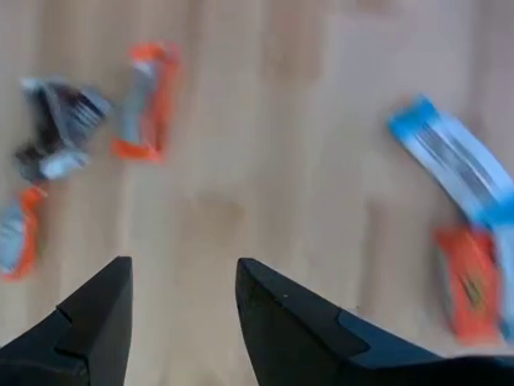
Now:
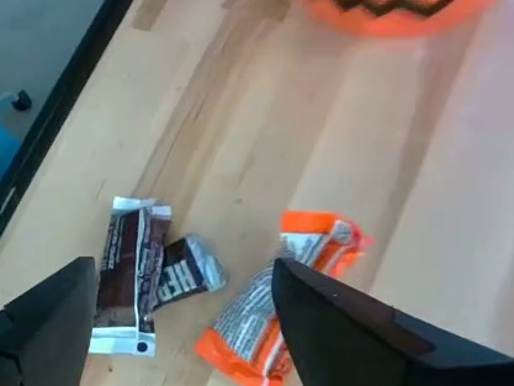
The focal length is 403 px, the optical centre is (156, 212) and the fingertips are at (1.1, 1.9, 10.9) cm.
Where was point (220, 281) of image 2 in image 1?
[110, 108]
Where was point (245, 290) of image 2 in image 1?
[125, 107]
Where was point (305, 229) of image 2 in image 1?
[146, 58]
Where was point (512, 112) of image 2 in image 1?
out of view
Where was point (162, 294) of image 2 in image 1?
[81, 130]
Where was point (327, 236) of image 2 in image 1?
[159, 58]
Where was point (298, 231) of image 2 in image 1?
[142, 60]
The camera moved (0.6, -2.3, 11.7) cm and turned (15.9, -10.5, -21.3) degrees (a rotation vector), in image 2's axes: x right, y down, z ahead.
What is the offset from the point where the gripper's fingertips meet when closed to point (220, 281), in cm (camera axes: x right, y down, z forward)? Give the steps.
Same point in image 1: (110, 108)
Lens distortion: small
Corrected for the turn = (110, 108) rotated by (-15.9, 10.5, 21.3) degrees = (203, 224)
Disparity in y = 224 − 281 = -57 px
Pixels from centre = 224 − 212 = 12 px
Depth = (focal length × move down − pixels from centre × move ahead) / disparity = (403 × (-2.3) − 12 × 11.7) / (-57) = (-926.9 − 140.4) / (-57) = -1067.3 / (-57) = 18.7 cm
Right of the camera = (x − centre x) × depth / focal length = (220 − 156) × 18.7 / 403 = 3.0 cm
Down from the camera = (y − centre y) × depth / focal length = (281 − 212) × 18.7 / 403 = 3.2 cm
From the fingertips = (right, down, depth) − fingertips = (3.0, 3.2, 18.7) − (1.1, 1.9, 10.9) = (1.9, 1.3, 7.8) cm
Would closing now pinch that exact spot? no
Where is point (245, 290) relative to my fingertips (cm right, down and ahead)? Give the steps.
Same point in image 1: (125, 107)
Lens distortion: small
Corrected for the turn = (125, 107) rotated by (-15.9, 10.5, 21.3) degrees = (217, 228)
Disparity in y = 228 − 290 = -62 px
Pixels from centre = 228 − 212 = 16 px
Depth = (focal length × move down − pixels from centre × move ahead) / disparity = (403 × (-2.3) − 16 × 11.7) / (-62) = (-926.9 − 187.2) / (-62) = -1114.1 / (-62) = 18.0 cm
Right of the camera = (x − centre x) × depth / focal length = (245 − 156) × 18.0 / 403 = 4.0 cm
Down from the camera = (y − centre y) × depth / focal length = (290 − 212) × 18.0 / 403 = 3.5 cm
From the fingertips = (right, down, depth) − fingertips = (4.0, 3.5, 18.0) − (1.1, 1.9, 10.9) = (2.9, 1.6, 7.1) cm
Would closing now pinch that exact spot? no
